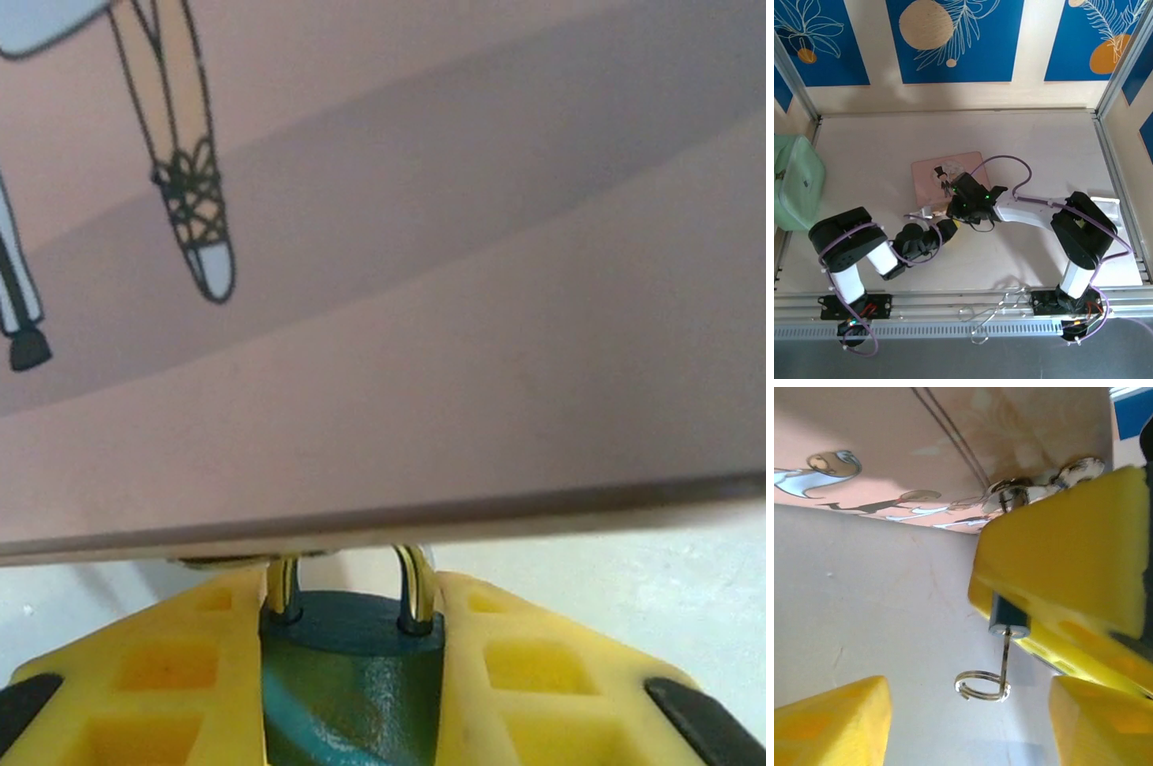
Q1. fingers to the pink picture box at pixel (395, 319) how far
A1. 7 cm

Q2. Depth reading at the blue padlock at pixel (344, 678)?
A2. 7 cm

